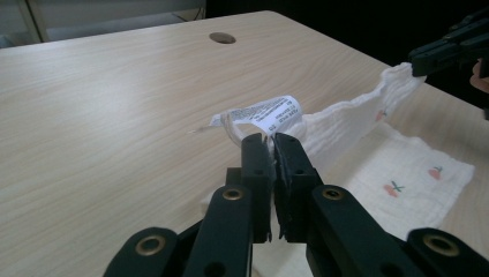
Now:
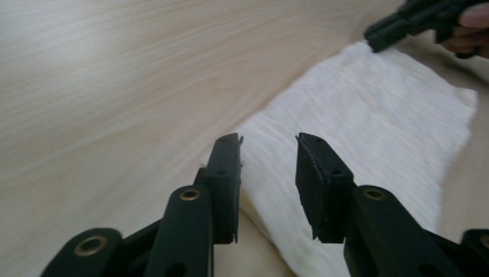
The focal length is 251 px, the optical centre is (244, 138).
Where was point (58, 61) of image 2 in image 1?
[134, 174]
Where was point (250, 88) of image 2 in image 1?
hidden
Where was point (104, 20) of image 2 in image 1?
[166, 132]
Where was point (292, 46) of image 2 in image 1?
hidden
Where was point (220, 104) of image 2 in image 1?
hidden
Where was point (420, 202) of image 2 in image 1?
out of view
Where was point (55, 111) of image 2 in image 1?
[134, 221]
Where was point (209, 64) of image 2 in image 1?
hidden
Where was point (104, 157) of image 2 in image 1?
hidden
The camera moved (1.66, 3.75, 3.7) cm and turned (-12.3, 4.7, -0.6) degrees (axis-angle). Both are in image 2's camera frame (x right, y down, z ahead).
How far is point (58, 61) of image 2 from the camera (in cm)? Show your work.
Same point in image 1: (134, 174)
Lens distortion: small
Corrected for the turn = (134, 174) rotated by (12.3, -4.7, 0.6) degrees = (109, 119)
Shift in y = 119 − 61 = 58 px
Pixels from centre = 119 − 138 = -19 px
Depth = (focal length × move down − pixels from centre × move ahead) / shift = (251 × 3.75 − (-19) × 3.7) / 58 = (941.25 − (-70.3)) / 58 = 1011.55 / 58 = 17.4 cm
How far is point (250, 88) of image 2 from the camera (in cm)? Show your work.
Same point in image 1: hidden, so can't triangulate
Depth by eye ≈ 20.7 cm
